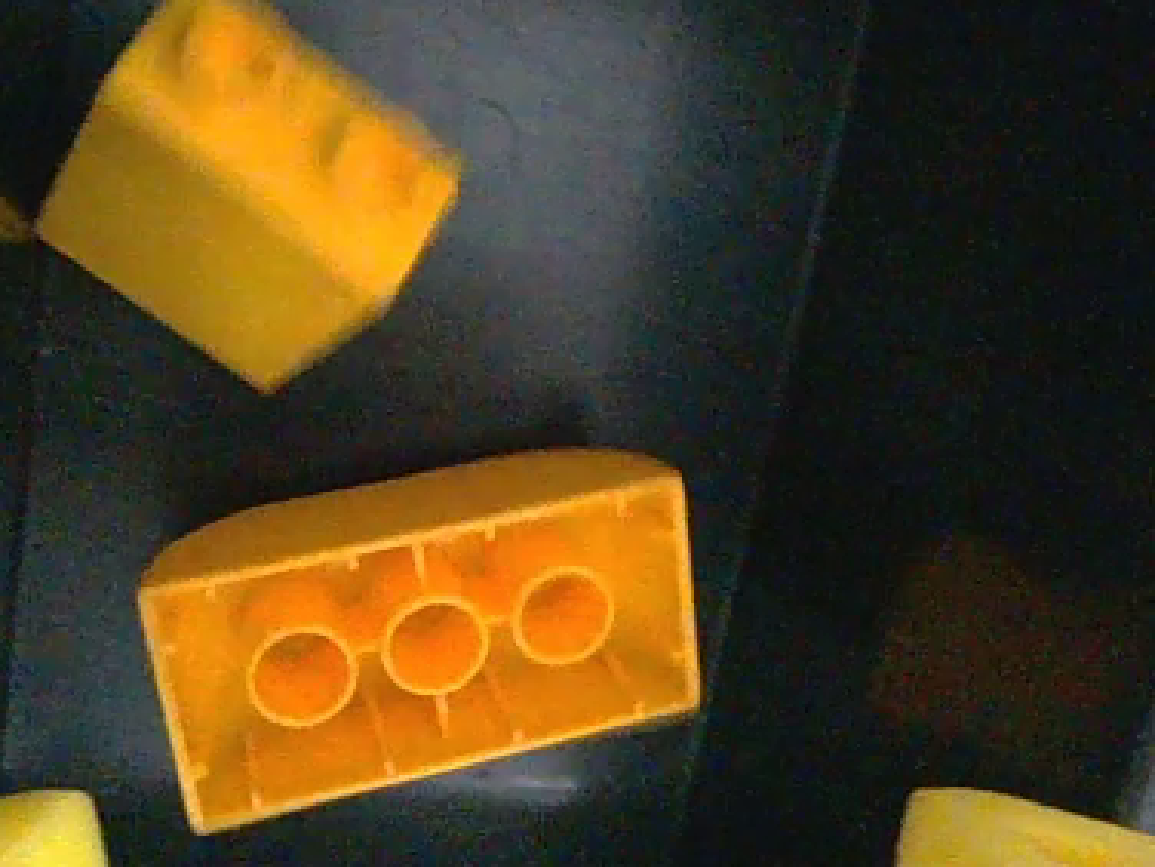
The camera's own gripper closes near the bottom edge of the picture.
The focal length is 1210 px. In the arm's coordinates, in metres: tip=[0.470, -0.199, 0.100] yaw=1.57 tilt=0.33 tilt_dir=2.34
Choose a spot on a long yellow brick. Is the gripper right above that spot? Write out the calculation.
Long yellow brick: at (416, 644)
Going straight down, the gripper lands at: (395, 611)
Gap right in the image ~ 0.003 m
Gap up in the image ~ -0.006 m
Image right, in the arm's axes = (cos(yaw), sin(yaw)) = (cos(1.57), sin(1.57)) = (0.001, 1.000)
Image up, in the arm's axes = (-sin(yaw), cos(yaw)) = (-1.000, 0.001)
Move = gap right * image right + gap up * image up = 0.003 * (0.001, 1.000) + (-0.006) * (-1.000, 0.001) = (0.006, 0.003) m
Goal = tip + move = (0.470, -0.199) + (0.006, 0.003) = (0.476, -0.196) m
Distance to move = sqrt(0.006**2 + 0.003**2) = 0.007 m
Lined up (within 0.02 m)? 0.007 < 0.02, so yes
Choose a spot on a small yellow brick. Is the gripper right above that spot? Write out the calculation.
Small yellow brick: at (247, 179)
Going straight down, the gripper lands at: (395, 611)
Gap right in the image ~ -0.014 m
Gap up in the image ~ 0.049 m
Image right, in the arm's axes = (cos(yaw), sin(yaw)) = (cos(1.57), sin(1.57)) = (0.001, 1.000)
Image up, in the arm's axes = (-sin(yaw), cos(yaw)) = (-1.000, 0.001)
Move = gap right * image right + gap up * image up = -0.014 * (0.001, 1.000) + 0.049 * (-1.000, 0.001) = (-0.049, -0.014) m
Goal = tip + move = (0.470, -0.199) + (-0.049, -0.014) = (0.421, -0.213) m
Distance to move = sqrt((-0.049)**2 + (-0.014)**2) = 0.051 m
Lined up (within 0.02 m)? 0.051 >= 0.02, so no
